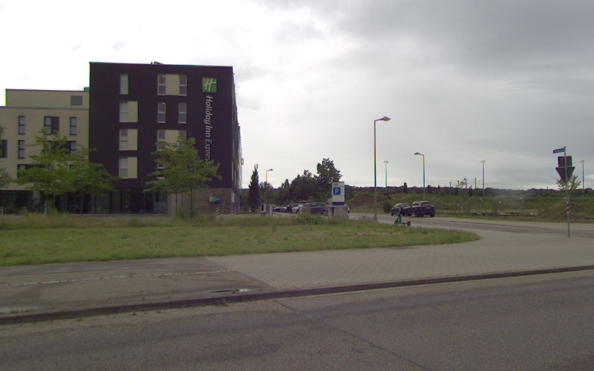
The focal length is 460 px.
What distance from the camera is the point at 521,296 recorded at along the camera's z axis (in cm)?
651

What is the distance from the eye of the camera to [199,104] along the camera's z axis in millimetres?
51349

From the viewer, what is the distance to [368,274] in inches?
306

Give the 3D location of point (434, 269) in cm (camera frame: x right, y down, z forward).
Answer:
(252, 148, 837)

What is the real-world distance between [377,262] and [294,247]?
314 cm

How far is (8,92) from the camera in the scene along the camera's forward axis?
6117cm

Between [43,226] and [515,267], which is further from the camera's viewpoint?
[43,226]

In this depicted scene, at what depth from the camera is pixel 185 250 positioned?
10966 millimetres

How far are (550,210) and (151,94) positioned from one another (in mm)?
41203

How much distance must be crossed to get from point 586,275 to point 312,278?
16.8 ft

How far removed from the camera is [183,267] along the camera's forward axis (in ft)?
27.2

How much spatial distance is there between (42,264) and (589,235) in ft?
57.8

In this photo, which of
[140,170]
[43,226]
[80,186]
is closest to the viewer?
[43,226]

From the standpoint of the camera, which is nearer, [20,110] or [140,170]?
[140,170]

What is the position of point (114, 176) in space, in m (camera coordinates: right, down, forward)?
(-17.69, -0.82, 43.92)

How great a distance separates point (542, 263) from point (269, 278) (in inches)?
241

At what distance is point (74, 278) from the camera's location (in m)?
7.13

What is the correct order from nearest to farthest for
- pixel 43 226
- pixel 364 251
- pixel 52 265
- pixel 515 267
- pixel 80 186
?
1. pixel 52 265
2. pixel 515 267
3. pixel 364 251
4. pixel 43 226
5. pixel 80 186

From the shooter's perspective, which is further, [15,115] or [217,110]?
[15,115]

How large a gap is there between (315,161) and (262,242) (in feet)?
120

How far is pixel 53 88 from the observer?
61.7 meters

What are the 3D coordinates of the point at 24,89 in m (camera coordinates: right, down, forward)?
(-36.83, -12.48, 61.36)

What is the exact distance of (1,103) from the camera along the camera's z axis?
60.9 metres
